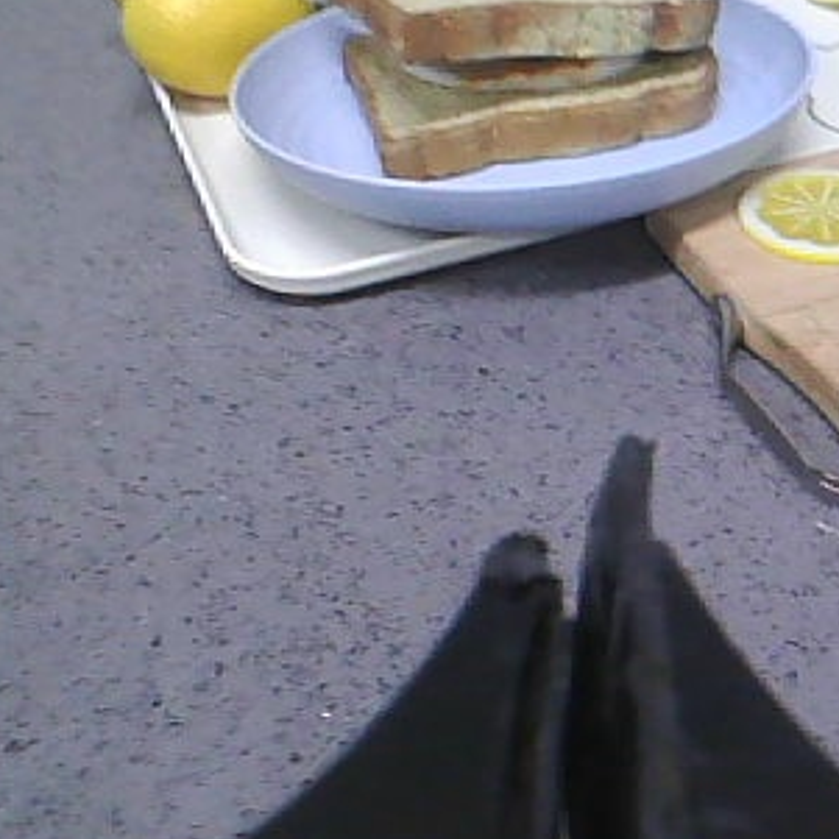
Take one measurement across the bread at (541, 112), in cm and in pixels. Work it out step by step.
Physical size: about 13.1 cm
Edge pixels: (364, 106), (707, 118)
Apparent size = sqrt((707 - 364)^2 + (118 - 106)^2) = 343 px
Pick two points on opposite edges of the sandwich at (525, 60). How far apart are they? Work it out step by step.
Physical size: about 14.8 cm
Edge pixels: (346, 65), (714, 56)
Apparent size = sqrt((714 - 346)^2 + (65 - 56)^2) = 368 px
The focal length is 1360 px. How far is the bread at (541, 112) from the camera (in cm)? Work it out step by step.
Depth = focal length * physical size / apparent size = 1360 * 13.1 / 343 = 51.9 cm
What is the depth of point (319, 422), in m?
0.42
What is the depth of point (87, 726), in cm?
33.4
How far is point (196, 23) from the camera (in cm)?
55.2
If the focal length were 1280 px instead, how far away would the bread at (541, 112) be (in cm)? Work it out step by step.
Depth = focal length * physical size / apparent size = 1280 * 13.1 / 343 = 48.9 cm
